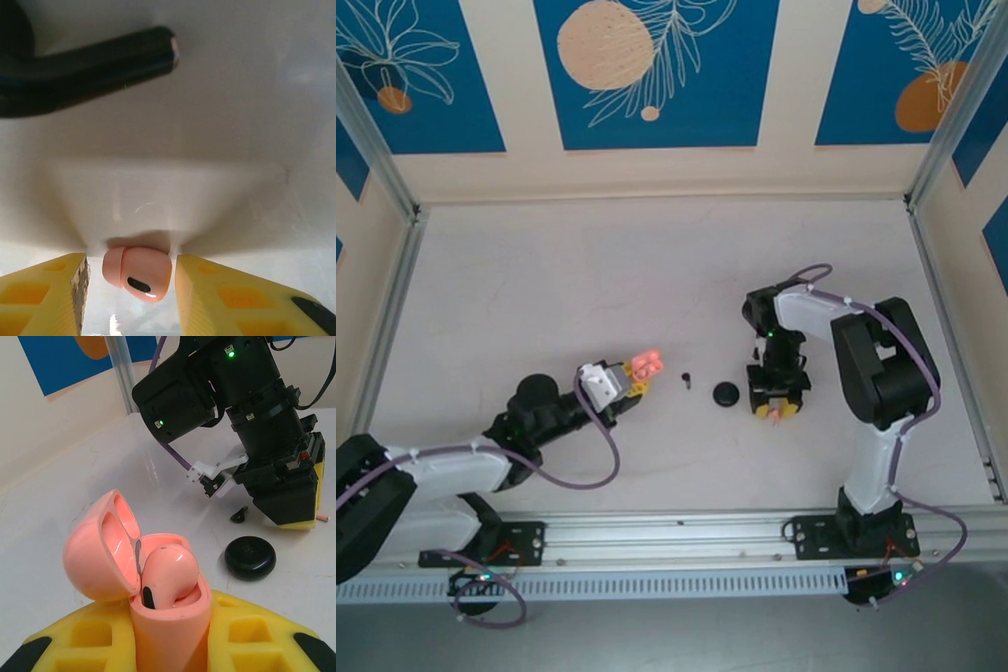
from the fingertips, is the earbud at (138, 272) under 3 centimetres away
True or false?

true

